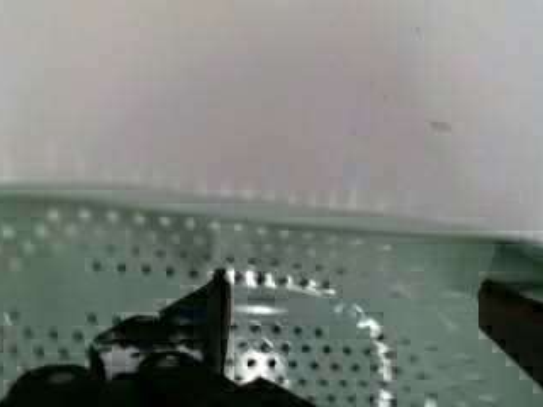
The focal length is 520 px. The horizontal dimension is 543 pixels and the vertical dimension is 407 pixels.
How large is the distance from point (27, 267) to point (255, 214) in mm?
89

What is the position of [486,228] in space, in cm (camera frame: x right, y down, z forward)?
(9.0, 1.0, 22.4)

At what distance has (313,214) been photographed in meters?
0.214

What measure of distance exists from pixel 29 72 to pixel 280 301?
132mm

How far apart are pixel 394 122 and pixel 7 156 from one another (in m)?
0.154

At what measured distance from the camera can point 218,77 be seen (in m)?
0.206

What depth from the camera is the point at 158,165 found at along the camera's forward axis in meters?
0.206

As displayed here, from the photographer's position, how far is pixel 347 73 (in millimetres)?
212

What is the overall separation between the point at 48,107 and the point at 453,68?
0.163 m

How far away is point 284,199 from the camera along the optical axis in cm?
21.3

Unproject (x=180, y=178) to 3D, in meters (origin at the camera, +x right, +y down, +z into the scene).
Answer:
(-0.036, -0.010, 0.207)

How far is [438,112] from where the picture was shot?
21.9cm

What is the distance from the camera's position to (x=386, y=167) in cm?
21.8

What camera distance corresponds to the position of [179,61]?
0.668 feet

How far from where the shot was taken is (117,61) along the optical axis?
7.91 inches

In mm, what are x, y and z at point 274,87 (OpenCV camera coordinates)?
(1, -46, 209)

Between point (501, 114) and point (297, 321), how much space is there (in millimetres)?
120

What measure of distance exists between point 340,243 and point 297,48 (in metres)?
0.080
